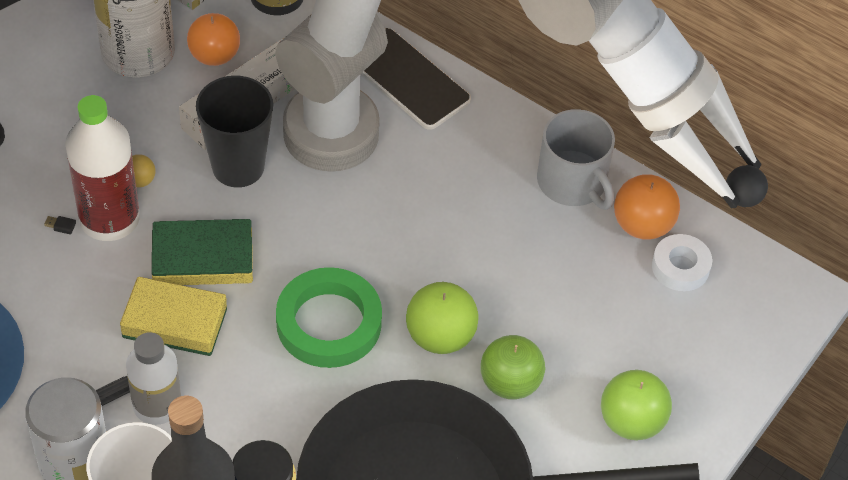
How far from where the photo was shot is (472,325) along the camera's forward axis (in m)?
1.98

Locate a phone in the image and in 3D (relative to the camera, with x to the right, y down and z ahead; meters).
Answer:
[416, 83], at (-0.009, -0.188, 2.229)

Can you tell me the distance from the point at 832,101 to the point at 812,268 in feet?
0.80

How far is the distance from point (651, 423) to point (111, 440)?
1.806ft

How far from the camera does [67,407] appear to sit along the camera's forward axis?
1831 mm

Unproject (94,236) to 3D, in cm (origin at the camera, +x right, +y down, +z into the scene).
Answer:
(-36.9, -0.4, 208.1)

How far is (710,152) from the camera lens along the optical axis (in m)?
2.44

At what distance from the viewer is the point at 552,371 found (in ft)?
6.59

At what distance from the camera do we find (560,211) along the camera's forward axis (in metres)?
2.14

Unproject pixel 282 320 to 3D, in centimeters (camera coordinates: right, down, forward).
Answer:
(-15.3, 8.7, 200.4)

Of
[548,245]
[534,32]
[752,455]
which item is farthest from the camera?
[752,455]

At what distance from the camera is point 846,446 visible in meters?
2.85

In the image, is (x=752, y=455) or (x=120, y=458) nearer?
(x=120, y=458)

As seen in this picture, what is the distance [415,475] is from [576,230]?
0.37 m

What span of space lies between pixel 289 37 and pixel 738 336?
1.942ft

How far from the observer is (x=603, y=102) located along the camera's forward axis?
2.51 metres

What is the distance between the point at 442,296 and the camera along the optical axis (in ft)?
6.47

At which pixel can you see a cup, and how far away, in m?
(235, 115), 2.129 m

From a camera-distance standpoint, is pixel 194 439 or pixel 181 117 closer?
pixel 194 439
